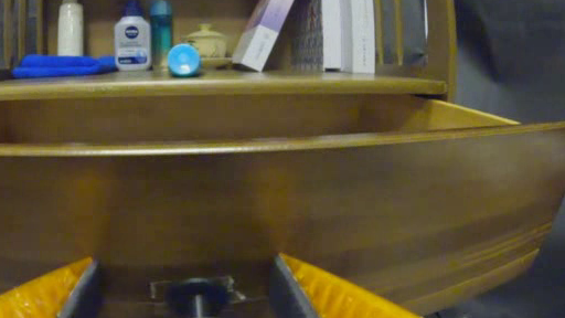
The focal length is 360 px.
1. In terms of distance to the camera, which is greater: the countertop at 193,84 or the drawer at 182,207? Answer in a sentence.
From the camera's viewpoint, the farther of the countertop at 193,84 and the drawer at 182,207 is the countertop.
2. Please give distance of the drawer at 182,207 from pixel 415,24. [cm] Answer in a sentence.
The estimated distance from pixel 415,24 to the drawer at 182,207 is 107.1 cm.
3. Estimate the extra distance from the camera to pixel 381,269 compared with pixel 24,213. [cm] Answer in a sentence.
Relative to the camera, pixel 381,269 is deeper than pixel 24,213 by 6.4 cm.
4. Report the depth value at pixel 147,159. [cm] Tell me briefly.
Pixel 147,159 has a depth from the camera of 12.2 cm.
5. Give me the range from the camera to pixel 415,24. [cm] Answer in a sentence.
Seen from the camera, pixel 415,24 lies at a depth of 97.0 cm.
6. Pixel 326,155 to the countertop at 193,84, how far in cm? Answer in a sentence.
The vector from pixel 326,155 to the countertop at 193,84 has a length of 18.0 cm.
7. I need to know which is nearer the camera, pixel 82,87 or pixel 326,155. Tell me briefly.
Depth-wise, of pixel 82,87 and pixel 326,155, the nearer is pixel 326,155.
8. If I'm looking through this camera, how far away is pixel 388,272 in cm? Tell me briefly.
The range from the camera to pixel 388,272 is 18.2 cm.
